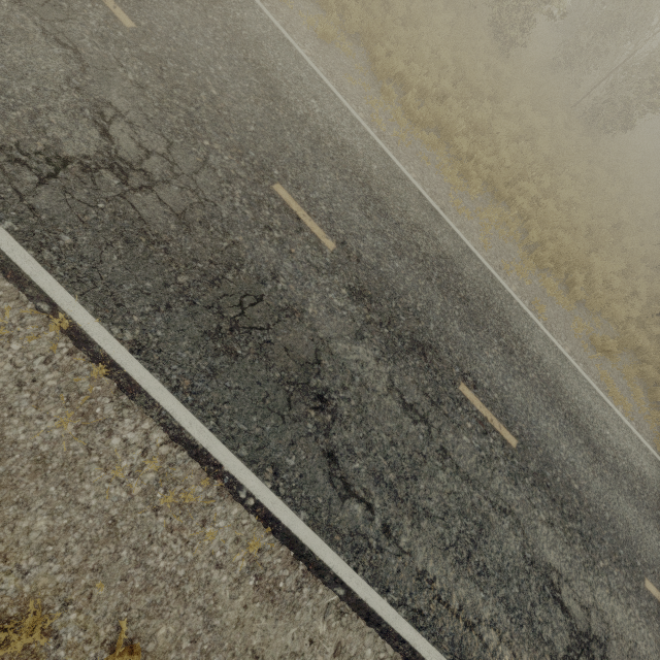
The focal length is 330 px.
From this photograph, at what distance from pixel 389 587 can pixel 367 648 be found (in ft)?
2.34

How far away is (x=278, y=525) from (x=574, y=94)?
2484 centimetres

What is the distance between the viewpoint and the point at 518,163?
35.1 ft

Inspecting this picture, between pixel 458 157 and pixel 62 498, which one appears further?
pixel 458 157

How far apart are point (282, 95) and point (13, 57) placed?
164 inches

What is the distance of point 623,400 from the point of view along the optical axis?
30.5 ft

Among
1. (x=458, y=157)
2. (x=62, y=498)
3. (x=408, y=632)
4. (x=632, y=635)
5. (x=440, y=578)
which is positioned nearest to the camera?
(x=62, y=498)

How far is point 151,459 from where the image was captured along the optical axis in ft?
12.7

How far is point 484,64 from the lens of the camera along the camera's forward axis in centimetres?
1352

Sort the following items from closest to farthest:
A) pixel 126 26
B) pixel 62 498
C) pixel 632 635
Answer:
pixel 62 498, pixel 126 26, pixel 632 635

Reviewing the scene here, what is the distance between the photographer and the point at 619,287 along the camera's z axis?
1159 cm

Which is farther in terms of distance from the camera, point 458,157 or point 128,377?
point 458,157

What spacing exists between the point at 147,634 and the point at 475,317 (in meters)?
7.19

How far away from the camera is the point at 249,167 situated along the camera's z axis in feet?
18.6

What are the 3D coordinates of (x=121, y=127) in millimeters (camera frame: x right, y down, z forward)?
(-3078, -2986, 4863)

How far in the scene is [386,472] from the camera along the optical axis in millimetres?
4961

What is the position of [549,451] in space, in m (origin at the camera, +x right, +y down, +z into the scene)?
(4.49, 2.48, 6.76)

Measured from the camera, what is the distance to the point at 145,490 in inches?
148

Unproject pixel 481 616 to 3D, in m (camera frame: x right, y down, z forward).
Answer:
(2.24, 4.25, 4.90)

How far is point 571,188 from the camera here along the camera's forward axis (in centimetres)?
1278

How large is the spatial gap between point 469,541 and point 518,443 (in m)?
2.19

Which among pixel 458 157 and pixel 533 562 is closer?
pixel 533 562

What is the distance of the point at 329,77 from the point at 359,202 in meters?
3.94
